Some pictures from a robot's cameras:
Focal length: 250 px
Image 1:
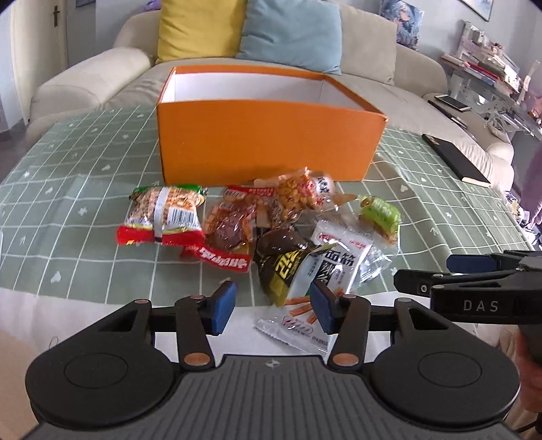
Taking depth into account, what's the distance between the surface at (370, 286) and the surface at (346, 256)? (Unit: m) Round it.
Approx. 0.05 m.
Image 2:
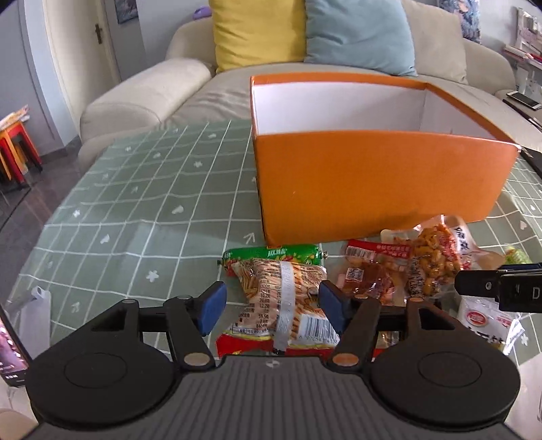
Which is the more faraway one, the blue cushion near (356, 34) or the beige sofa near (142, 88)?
The blue cushion.
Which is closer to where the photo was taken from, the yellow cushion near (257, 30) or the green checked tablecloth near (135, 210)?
The green checked tablecloth.
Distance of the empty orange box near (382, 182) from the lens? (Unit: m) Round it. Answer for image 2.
Approx. 0.19 m.
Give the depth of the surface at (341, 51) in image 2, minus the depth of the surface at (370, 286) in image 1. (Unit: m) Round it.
0.50 m.
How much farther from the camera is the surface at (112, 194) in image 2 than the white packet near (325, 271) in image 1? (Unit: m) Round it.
0.10 m.
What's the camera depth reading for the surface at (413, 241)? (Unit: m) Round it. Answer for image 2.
Approx. 0.21 m.
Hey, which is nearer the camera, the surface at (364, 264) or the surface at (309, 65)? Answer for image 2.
The surface at (364, 264).
